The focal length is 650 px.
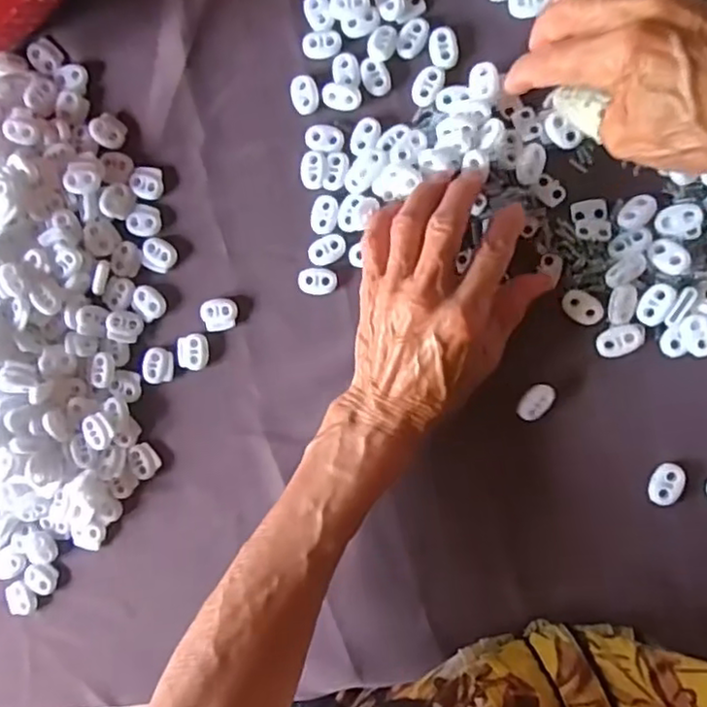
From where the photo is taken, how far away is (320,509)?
335 millimetres

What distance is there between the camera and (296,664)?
0.333 meters

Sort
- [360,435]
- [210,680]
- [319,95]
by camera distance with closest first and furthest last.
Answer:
1. [210,680]
2. [360,435]
3. [319,95]

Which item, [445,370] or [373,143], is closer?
[445,370]

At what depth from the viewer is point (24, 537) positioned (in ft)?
1.348

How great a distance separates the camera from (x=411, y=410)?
0.341 meters

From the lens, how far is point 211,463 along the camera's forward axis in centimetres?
40.3

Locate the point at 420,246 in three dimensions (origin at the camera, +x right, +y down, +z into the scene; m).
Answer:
(0.034, -0.055, 0.336)

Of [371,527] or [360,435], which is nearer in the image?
[360,435]

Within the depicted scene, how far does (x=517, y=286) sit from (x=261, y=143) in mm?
173

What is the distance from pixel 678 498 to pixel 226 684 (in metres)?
0.252

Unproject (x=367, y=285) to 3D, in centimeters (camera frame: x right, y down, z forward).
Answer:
(0.7, -3.7, 35.7)

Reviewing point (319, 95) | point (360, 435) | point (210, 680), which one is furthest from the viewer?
point (319, 95)

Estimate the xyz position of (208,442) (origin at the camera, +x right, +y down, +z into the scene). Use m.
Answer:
(-0.091, 0.055, 0.404)

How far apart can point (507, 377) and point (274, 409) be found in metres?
0.138

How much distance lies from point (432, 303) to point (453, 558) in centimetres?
15.4

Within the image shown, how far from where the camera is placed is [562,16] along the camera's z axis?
1.032 ft

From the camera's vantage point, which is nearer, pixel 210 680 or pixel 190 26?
pixel 210 680

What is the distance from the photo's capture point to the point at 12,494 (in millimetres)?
398

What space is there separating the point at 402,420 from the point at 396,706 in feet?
0.541

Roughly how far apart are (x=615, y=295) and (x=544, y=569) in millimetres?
157

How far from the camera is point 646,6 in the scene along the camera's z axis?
282 mm

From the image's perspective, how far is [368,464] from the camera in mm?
339
